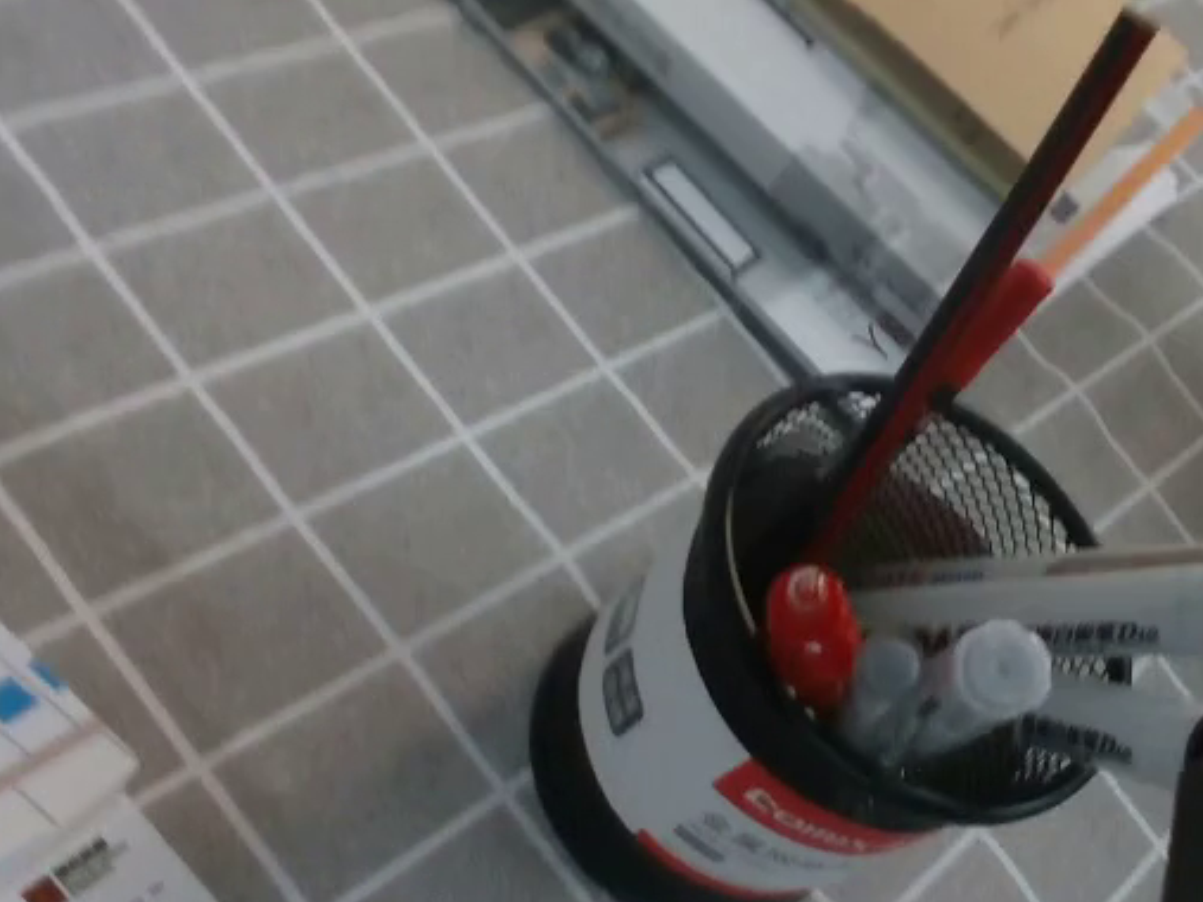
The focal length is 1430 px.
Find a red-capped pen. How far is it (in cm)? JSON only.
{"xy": [805, 632], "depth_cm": 22.8}
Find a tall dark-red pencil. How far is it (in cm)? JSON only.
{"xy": [1002, 259], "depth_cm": 24.3}
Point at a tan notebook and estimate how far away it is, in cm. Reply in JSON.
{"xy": [943, 46], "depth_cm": 45.2}
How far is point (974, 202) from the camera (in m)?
0.447
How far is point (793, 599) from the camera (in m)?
0.230
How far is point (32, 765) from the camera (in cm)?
26.8
